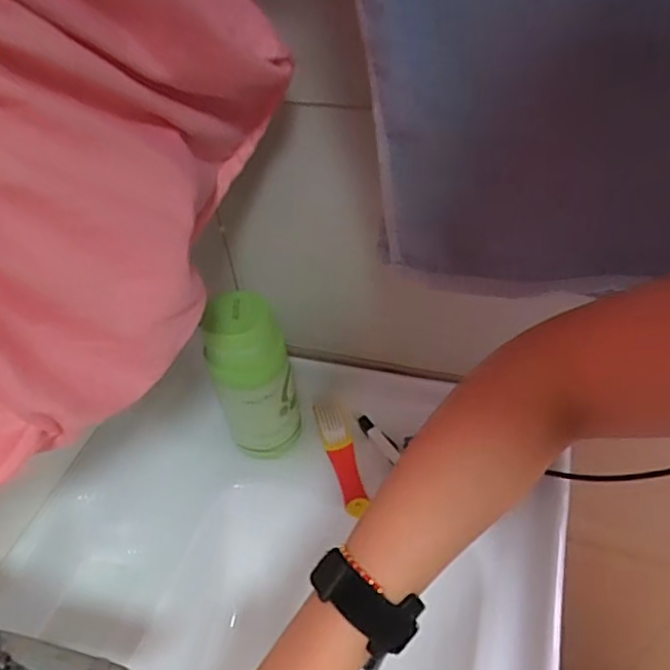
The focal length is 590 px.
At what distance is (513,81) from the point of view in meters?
0.283

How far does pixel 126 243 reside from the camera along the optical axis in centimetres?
31.6

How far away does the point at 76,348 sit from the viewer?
1.081 feet

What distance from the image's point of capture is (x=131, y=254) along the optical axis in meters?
0.318

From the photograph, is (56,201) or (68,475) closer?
(56,201)

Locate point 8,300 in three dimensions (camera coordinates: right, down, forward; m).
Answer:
(-0.166, -0.017, 0.298)

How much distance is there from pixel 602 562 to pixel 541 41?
0.753 m

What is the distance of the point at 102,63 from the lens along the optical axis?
0.995ft

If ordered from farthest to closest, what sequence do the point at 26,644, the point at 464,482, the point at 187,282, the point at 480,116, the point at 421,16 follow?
the point at 26,644, the point at 187,282, the point at 480,116, the point at 464,482, the point at 421,16

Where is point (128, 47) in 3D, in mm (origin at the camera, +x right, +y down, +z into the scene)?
(-110, -153, 311)

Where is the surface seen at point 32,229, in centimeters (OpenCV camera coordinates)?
(-14.7, -5.1, 28.5)

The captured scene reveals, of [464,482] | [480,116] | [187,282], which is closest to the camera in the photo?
[464,482]

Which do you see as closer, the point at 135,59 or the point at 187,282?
the point at 135,59

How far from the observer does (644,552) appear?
760 millimetres

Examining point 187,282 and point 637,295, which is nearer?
point 637,295

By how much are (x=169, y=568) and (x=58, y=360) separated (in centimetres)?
34.4

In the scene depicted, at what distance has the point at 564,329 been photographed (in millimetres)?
298

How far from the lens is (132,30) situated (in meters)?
0.305

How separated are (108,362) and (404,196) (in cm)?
20.6

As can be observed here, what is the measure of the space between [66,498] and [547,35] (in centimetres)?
54.9

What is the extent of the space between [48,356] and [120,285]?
0.183 ft

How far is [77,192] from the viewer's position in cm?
29.0

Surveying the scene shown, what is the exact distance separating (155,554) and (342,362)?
0.936ft
